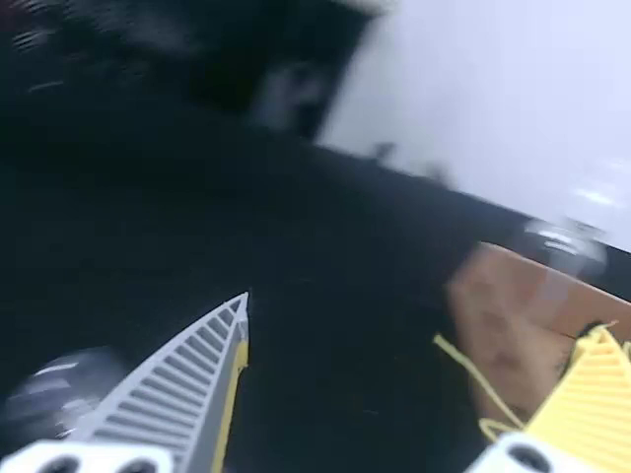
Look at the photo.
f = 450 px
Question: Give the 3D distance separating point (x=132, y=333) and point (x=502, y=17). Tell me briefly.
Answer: Around 145.6 cm.

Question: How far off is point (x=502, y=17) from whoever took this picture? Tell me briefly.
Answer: Point (x=502, y=17) sits about 133.1 cm away.

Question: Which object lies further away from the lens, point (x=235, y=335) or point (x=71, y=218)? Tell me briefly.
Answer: Looks like point (x=71, y=218).

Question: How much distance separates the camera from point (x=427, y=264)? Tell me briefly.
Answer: 39.8 cm or so.

